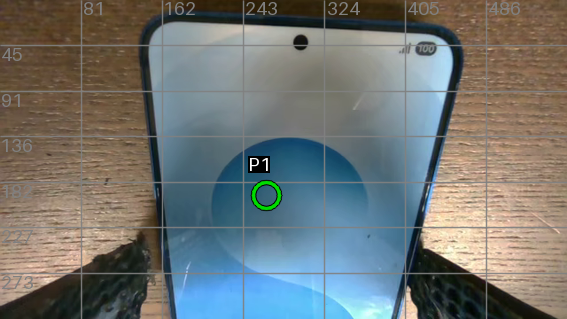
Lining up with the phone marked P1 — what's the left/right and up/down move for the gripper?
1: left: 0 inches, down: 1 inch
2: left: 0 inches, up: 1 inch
2: left: 0 inches, up: 1 inch
